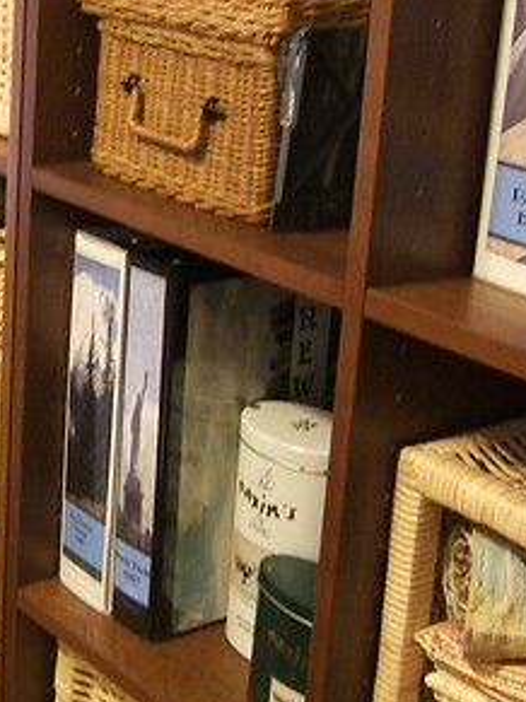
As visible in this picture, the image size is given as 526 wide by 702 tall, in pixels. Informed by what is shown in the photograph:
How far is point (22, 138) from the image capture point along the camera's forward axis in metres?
1.27

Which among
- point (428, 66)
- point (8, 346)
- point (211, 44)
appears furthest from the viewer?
point (8, 346)

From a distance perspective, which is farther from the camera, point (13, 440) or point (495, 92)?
point (13, 440)

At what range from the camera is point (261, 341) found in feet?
4.25

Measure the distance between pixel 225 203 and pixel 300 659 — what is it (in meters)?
0.37

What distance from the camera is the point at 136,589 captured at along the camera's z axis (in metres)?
1.31

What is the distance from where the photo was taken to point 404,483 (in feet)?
3.36

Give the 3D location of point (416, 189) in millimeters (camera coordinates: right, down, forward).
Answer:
(104, -110, 965)

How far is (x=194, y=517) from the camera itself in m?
1.31

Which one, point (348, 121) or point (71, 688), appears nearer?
point (348, 121)

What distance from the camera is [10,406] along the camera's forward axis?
1350 mm

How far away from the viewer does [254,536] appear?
126 centimetres

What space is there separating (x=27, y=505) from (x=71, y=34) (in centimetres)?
46

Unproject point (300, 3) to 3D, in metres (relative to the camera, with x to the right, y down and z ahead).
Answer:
(0.03, -0.26, 1.06)

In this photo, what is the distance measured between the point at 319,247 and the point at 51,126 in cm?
33

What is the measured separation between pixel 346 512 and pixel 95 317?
0.39m

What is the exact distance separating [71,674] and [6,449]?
234 mm

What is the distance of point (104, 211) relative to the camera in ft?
3.92

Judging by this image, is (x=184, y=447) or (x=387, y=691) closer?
(x=387, y=691)

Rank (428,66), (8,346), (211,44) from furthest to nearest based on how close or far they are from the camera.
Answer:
1. (8,346)
2. (211,44)
3. (428,66)

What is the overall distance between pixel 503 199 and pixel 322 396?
43 cm

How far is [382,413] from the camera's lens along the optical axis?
101cm

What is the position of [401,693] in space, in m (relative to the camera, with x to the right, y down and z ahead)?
(0.10, 0.25, 1.07)
